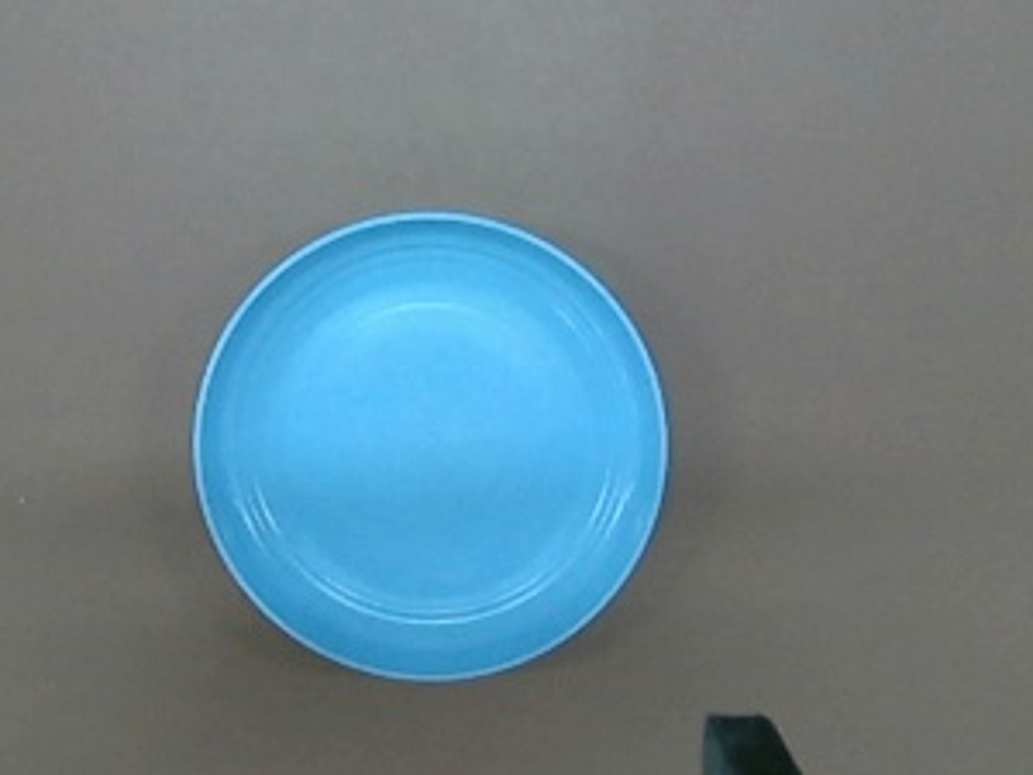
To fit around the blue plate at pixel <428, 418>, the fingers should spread 19.7cm.
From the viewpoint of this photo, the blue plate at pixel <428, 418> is 57.6cm away.
